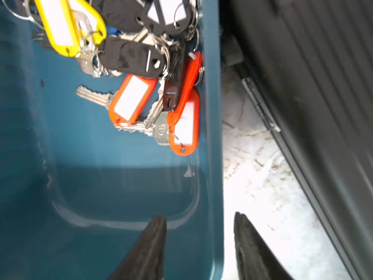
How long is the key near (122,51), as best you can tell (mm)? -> Probably 49 millimetres.
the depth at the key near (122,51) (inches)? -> Close to 4.8 inches.
